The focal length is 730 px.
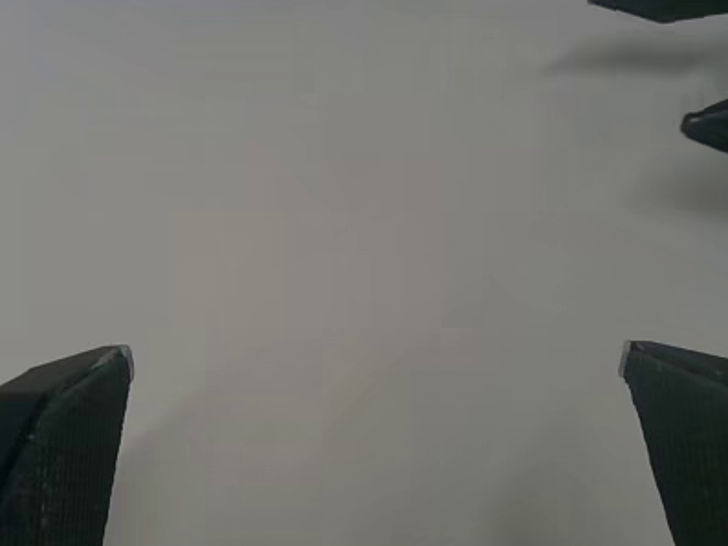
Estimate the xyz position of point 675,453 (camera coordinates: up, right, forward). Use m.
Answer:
(-0.022, 0.038, 0.089)

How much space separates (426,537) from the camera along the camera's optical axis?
133mm

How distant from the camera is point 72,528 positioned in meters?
0.076

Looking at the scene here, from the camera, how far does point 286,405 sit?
14.8cm

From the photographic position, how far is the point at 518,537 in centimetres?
13.4

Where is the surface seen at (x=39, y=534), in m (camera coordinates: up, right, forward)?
(-0.025, -0.031, 0.067)

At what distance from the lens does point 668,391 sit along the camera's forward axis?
92 millimetres

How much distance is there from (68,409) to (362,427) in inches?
3.17

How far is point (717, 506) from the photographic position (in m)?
0.080

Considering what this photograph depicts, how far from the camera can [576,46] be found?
0.297 meters

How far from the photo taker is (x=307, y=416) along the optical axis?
0.147m

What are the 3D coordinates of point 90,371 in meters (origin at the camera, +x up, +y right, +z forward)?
(-0.012, -0.033, 0.086)

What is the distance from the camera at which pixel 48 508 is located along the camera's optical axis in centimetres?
6.9
